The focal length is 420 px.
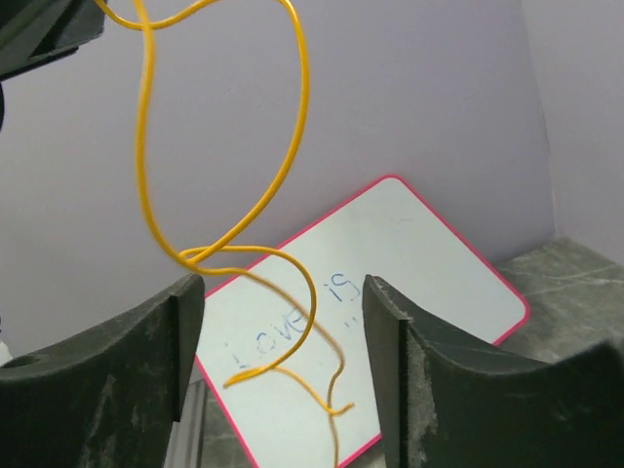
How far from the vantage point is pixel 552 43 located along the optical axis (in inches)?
24.47

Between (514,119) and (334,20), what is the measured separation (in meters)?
0.34

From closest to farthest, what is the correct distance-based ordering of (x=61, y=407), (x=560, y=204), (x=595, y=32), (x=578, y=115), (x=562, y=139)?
1. (x=61, y=407)
2. (x=595, y=32)
3. (x=578, y=115)
4. (x=562, y=139)
5. (x=560, y=204)

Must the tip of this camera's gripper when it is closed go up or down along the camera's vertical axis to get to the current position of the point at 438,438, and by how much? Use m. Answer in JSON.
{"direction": "down", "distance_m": 0.019}

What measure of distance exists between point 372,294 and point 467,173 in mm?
656

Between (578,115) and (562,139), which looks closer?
(578,115)

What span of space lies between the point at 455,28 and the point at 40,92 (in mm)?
603

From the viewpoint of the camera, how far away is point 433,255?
629mm

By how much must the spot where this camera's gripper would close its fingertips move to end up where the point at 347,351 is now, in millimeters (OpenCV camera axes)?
(58, 142, 430)

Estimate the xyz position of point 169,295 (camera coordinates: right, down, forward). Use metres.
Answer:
(-0.041, 0.018, 0.120)

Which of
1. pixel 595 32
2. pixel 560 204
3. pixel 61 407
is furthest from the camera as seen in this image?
pixel 560 204

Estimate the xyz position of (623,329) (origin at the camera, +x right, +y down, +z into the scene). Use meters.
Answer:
(0.406, 0.124, 0.559)

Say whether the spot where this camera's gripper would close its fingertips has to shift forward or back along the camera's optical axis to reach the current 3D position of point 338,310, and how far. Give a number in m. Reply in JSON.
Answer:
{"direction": "forward", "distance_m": 0.457}

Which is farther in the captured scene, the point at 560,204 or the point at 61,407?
the point at 560,204

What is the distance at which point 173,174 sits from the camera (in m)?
0.64

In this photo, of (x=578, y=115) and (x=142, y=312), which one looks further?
(x=578, y=115)

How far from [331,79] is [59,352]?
0.61m

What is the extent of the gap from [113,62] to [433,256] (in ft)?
1.73

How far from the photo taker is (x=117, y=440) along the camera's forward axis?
0.08m

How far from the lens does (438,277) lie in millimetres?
614

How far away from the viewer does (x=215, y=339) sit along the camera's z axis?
0.60m

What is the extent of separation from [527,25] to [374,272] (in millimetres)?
447

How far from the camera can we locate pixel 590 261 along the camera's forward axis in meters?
0.69

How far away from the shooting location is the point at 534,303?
0.66 meters

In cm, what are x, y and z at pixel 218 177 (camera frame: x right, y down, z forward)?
(-14.6, -8.7, 65.5)

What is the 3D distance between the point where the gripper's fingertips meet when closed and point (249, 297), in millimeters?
491

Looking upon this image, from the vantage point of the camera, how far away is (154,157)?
0.62 metres
